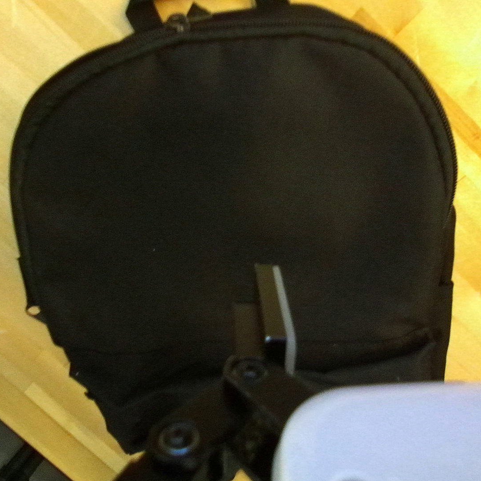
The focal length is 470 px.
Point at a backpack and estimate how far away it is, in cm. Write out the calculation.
Location: (233, 169)
Endpoints: (20, 266), (455, 162)
Size in pixels = √((455 - 20)² + (266 - 162)²) = 447 px
Real size ≈ 30.8 cm
Distance = focal length × real size / size in pixels = 470 × 30.8 / 447 = 32.4 cm
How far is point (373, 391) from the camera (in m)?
0.08
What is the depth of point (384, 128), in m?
0.28
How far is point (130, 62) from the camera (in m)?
0.29
